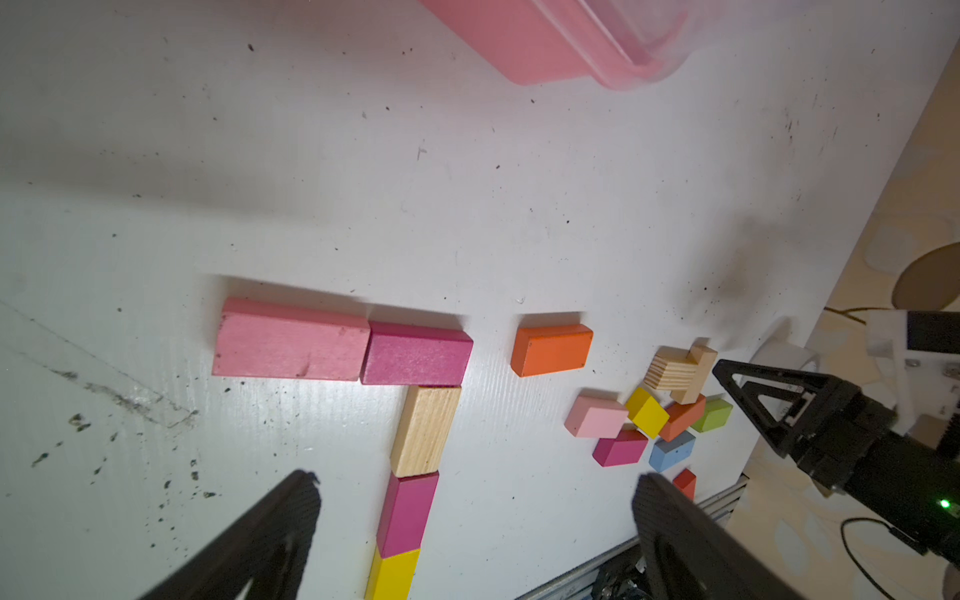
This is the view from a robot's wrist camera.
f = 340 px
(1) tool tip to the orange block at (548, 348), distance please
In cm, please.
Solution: 14.5 centimetres.
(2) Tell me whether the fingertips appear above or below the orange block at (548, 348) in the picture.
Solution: Below.
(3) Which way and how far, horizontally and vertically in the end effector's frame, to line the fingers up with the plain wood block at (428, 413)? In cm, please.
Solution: 3.0 centimetres left, then 6.1 centimetres down.
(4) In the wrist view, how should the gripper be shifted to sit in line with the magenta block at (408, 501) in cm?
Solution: 4.6 centimetres left, then 12.0 centimetres down.
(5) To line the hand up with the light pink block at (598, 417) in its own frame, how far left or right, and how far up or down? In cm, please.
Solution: 10.3 centimetres right, then 12.8 centimetres down.
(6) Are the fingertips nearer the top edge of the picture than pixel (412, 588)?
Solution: Yes.
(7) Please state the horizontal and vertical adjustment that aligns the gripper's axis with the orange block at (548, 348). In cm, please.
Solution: 4.8 centimetres right, then 4.4 centimetres down.
